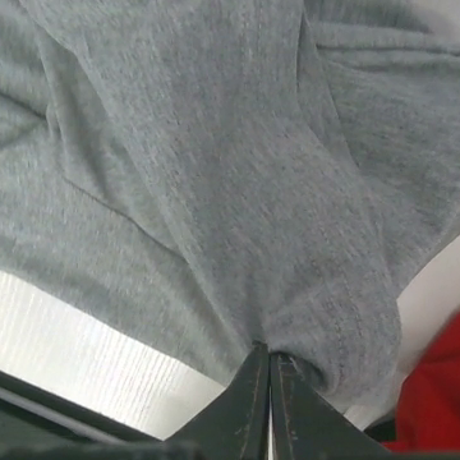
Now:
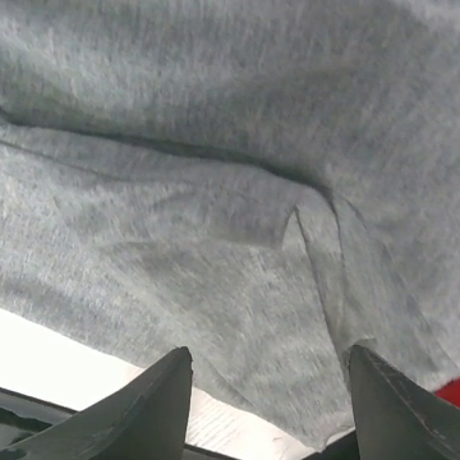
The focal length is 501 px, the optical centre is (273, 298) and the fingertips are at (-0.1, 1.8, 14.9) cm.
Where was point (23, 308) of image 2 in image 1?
[76, 298]
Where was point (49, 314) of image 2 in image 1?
[93, 303]
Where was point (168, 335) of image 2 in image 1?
[178, 317]
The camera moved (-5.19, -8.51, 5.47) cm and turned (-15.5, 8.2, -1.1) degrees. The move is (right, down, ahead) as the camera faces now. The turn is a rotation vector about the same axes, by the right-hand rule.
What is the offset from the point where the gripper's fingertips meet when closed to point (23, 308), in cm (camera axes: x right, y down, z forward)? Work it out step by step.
Match in image 1: (76, 298)
Lens distortion: small
With the camera's turn undone = (76, 298) rotated by (15.5, -8.2, 1.1) degrees = (-22, 149)
Disparity in y = 149 - 308 = -159 px
Pixels from centre = 149 - 298 = -149 px
Depth = (focal length · move down - pixels from centre · move ahead) / disparity = (501 · (-8.51) - (-149) · 5.47) / (-159) = (-4263.51 - (-815.03)) / (-159) = -3448.48 / (-159) = 21.7 cm
Right of the camera = (x - centre x) · depth / focal length = (23 - 273) · 21.7 / 501 = -10.8 cm
Down from the camera = (y - centre y) · depth / focal length = (308 - 298) · 21.7 / 501 = 0.4 cm
Offset = (right, down, depth) - fingertips = (-10.8, 0.4, 21.7) - (-0.1, 1.8, 14.9) = (-10.7, -1.4, 6.8) cm
Would closing now pinch that exact spot? no
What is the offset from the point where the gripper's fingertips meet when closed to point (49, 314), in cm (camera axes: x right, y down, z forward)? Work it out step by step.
Match in image 1: (93, 303)
Lens distortion: small
With the camera's turn undone = (93, 303) rotated by (15.5, -8.2, 1.1) degrees = (-1, 155)
Disparity in y = 155 - 314 = -159 px
Pixels from centre = 155 - 298 = -143 px
Depth = (focal length · move down - pixels from centre · move ahead) / disparity = (501 · (-8.51) - (-143) · 5.47) / (-159) = (-4263.51 - (-782.21)) / (-159) = -3481.3 / (-159) = 21.9 cm
Right of the camera = (x - centre x) · depth / focal length = (49 - 273) · 21.9 / 501 = -9.8 cm
Down from the camera = (y - centre y) · depth / focal length = (314 - 298) · 21.9 / 501 = 0.7 cm
Offset = (right, down, depth) - fingertips = (-9.8, 0.7, 21.9) - (-0.1, 1.8, 14.9) = (-9.7, -1.1, 7.0) cm
Would closing now pinch that exact spot? no
